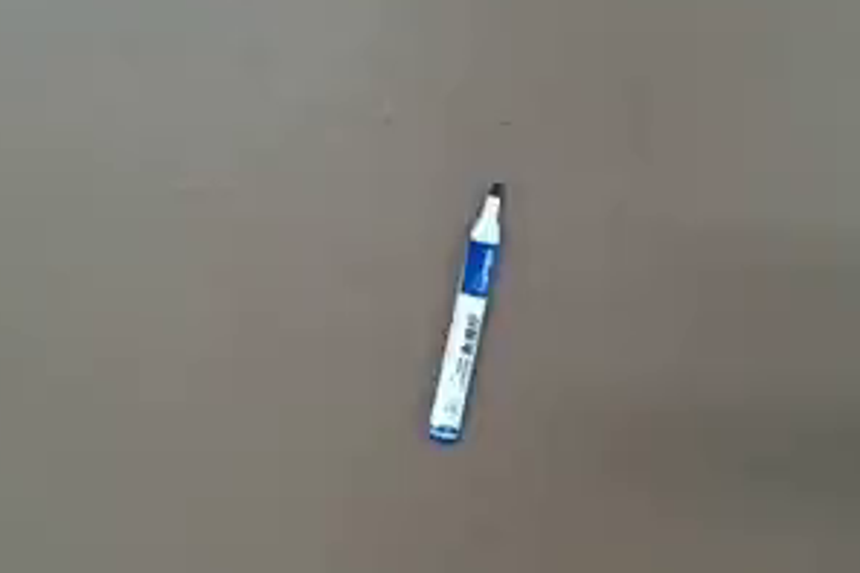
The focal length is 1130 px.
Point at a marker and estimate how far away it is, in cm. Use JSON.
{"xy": [480, 248], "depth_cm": 57.4}
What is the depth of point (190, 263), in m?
0.59
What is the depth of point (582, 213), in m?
0.58
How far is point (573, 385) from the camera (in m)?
0.59
